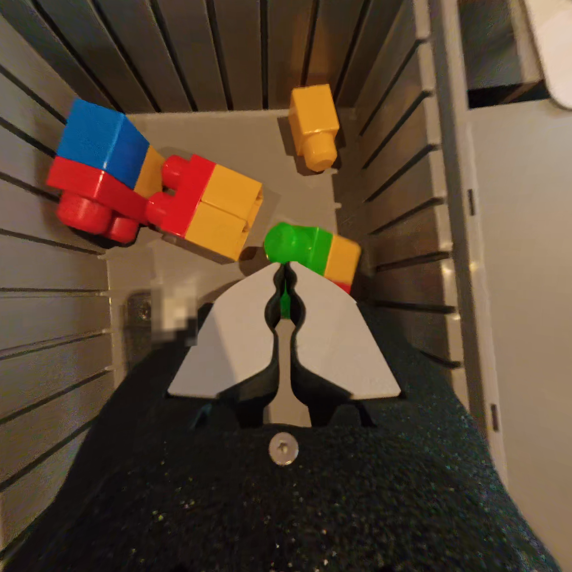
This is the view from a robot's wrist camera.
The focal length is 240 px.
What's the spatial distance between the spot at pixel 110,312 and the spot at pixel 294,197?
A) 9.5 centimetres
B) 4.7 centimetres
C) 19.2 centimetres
C
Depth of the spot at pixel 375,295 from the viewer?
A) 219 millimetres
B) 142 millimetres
A
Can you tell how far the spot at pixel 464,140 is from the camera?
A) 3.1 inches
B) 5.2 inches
B
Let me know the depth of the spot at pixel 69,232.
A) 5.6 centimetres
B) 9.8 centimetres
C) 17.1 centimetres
C
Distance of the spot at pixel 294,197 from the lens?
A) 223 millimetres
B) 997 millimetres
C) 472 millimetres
A
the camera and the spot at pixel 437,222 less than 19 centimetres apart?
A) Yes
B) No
A
